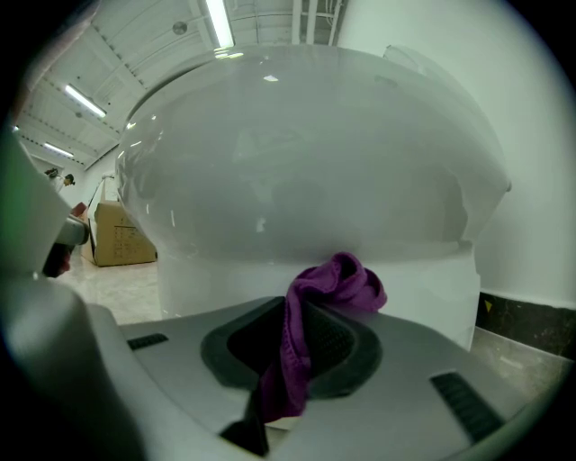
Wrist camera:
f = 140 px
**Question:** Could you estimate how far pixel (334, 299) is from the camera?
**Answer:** ~3.9 inches

